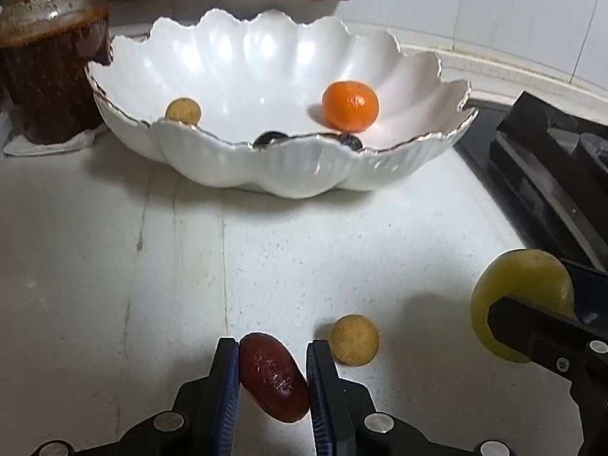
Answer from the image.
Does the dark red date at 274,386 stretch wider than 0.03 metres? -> no
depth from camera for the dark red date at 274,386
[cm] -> It's about 11.1 centimetres away.
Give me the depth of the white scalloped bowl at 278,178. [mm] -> I'd estimate 190 millimetres.
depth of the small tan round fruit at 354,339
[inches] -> About 6.2 inches from the camera.
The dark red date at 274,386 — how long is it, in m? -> Probably 0.032 metres.
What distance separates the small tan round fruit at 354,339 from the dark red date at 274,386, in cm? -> Around 5.8 centimetres.
